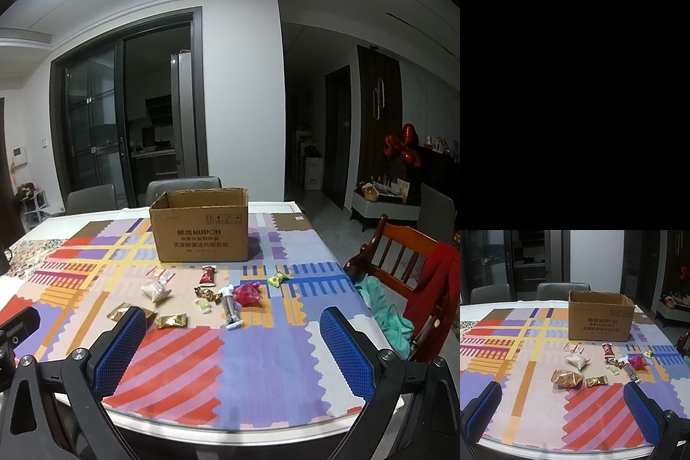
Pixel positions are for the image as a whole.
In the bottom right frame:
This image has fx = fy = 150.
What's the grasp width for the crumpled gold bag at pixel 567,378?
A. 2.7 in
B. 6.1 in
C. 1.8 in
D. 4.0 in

C.

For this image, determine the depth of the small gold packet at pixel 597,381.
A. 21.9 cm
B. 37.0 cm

B.

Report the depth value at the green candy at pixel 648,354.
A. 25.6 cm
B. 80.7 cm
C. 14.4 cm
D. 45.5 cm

D.

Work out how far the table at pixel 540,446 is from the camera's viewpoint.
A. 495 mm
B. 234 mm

B.

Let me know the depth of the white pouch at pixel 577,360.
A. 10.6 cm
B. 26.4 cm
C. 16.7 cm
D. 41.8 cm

D.

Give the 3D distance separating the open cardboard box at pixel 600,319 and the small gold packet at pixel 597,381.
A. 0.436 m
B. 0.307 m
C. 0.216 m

C.

